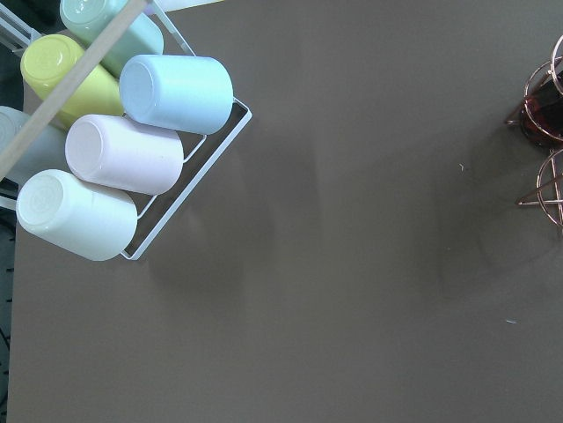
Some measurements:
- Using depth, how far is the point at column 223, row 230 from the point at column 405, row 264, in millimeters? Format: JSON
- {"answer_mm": 206}
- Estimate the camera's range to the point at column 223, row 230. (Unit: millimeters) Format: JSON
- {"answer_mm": 477}
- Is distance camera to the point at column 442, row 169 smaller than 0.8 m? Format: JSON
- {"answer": true}
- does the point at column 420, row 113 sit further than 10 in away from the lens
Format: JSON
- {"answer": true}
